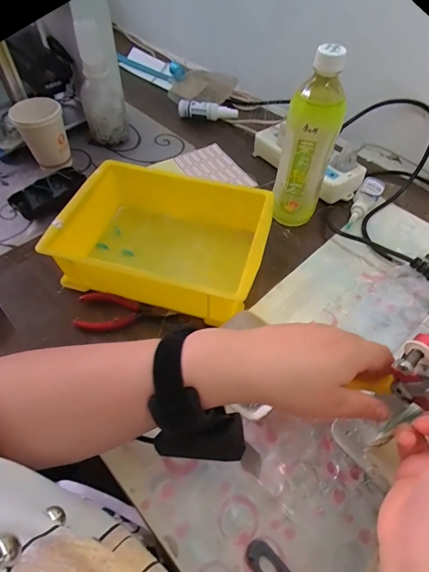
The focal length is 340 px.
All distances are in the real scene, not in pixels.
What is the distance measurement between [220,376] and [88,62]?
55.4 centimetres

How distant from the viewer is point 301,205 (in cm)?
48.0

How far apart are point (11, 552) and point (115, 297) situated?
289mm

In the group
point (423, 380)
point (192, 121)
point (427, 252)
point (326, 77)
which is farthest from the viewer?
point (192, 121)

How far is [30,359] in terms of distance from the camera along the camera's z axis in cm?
27.8

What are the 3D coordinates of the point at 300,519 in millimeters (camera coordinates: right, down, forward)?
(76, 205, 302)

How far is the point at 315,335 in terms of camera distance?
0.26 m

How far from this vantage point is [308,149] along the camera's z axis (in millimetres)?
412

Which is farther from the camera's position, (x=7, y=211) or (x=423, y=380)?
(x=7, y=211)

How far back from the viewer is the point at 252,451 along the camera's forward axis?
1.085ft

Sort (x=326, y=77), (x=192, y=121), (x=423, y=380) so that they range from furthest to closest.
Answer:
(x=192, y=121), (x=326, y=77), (x=423, y=380)

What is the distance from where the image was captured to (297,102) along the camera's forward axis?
38.4 cm

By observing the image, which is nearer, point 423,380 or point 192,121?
point 423,380

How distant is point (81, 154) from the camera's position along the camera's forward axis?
610mm

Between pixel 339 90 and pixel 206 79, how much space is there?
1.530 feet

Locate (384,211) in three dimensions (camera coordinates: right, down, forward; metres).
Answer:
(0.260, -0.114, 0.526)

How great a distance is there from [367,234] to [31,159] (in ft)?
1.91

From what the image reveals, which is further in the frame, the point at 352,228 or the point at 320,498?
the point at 352,228

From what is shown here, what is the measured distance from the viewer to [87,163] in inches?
23.67

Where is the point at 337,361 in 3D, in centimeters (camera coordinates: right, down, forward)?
(8.7, 5.3, 24.3)

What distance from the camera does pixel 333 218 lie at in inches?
20.86

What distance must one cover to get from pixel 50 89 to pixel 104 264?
1.444 feet

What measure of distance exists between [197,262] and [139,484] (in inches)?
10.87
